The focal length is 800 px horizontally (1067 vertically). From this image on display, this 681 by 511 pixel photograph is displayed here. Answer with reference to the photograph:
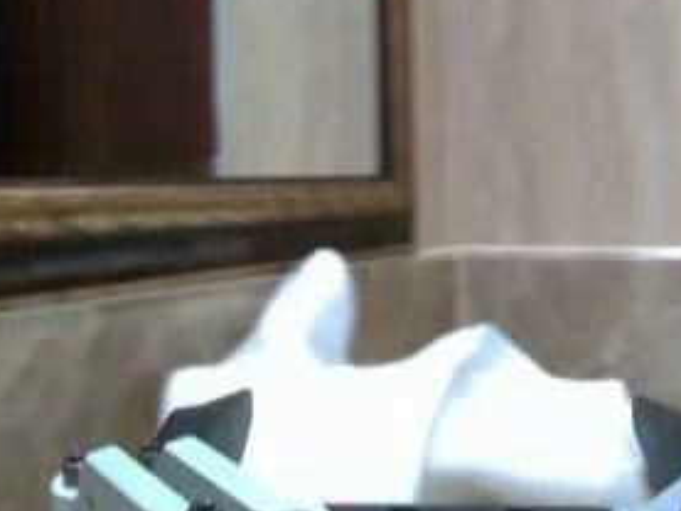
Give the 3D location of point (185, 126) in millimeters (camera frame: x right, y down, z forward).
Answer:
(-217, -138, 1140)

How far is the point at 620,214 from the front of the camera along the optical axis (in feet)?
2.302

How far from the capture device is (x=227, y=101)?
1069 millimetres

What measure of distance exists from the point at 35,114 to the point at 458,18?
0.917m

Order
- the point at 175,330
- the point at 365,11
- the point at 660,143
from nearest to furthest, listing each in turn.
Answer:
the point at 175,330 < the point at 660,143 < the point at 365,11

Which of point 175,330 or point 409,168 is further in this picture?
point 409,168

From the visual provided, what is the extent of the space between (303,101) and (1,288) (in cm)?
55.8

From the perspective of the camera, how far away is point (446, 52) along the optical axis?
31.78 inches

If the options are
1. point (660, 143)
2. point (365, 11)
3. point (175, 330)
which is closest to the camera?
point (175, 330)

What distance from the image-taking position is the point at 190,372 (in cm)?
50.3

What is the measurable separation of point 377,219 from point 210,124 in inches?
18.80

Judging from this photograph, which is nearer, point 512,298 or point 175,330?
point 175,330

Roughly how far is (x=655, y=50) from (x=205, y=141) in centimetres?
62.0

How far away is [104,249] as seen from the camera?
473 mm

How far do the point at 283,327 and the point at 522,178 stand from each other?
1.084ft

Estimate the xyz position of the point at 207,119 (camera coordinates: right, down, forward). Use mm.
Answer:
(-179, -140, 1093)

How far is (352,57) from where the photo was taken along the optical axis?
0.913 meters

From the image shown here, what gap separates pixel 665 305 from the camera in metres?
0.671

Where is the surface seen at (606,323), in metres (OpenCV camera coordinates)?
(0.236, 0.045, 0.708)

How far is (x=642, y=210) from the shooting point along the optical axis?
0.688 m

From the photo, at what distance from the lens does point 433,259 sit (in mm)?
761

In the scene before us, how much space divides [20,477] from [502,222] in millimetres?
486
